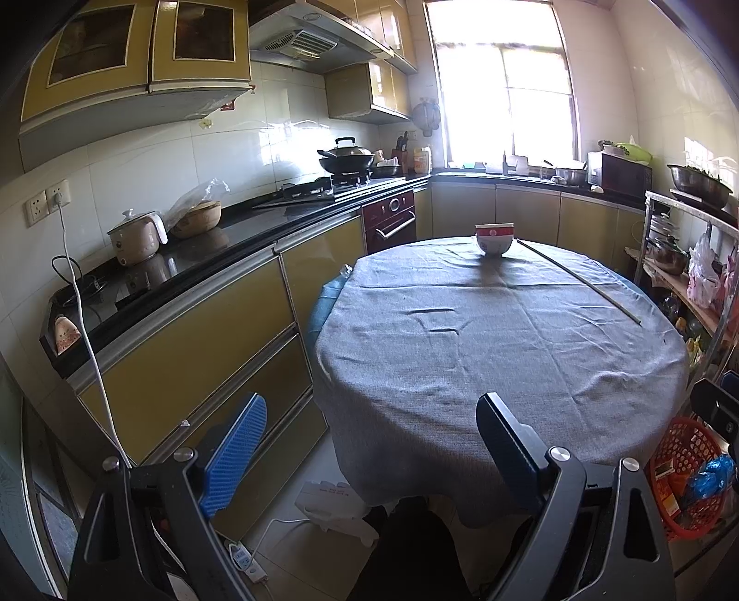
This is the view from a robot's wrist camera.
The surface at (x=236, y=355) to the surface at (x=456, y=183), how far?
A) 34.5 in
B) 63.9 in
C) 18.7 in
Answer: B
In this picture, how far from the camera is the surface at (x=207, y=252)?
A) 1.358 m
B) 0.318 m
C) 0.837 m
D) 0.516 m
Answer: D
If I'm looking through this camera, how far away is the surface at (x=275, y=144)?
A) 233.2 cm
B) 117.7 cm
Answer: B
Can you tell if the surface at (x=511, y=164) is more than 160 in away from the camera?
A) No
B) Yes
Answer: A
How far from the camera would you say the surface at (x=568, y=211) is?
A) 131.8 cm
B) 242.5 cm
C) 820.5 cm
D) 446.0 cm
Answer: A
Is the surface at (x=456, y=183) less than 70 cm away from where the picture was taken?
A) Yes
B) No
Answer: B
